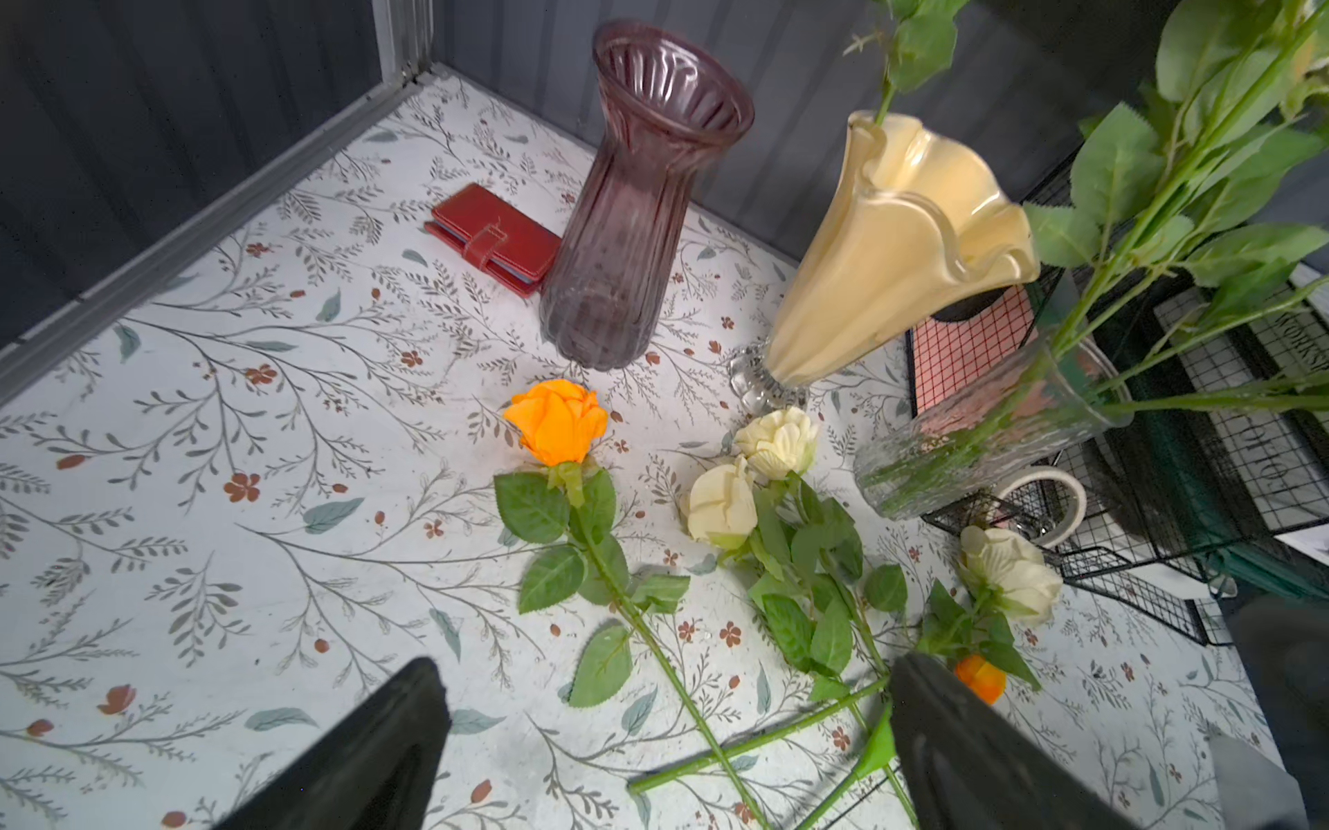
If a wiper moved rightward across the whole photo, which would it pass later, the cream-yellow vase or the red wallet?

The cream-yellow vase.

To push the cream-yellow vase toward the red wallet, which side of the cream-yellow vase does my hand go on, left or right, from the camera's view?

Right.

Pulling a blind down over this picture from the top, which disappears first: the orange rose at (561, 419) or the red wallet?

The red wallet.

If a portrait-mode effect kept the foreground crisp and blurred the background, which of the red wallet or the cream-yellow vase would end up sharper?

The cream-yellow vase.

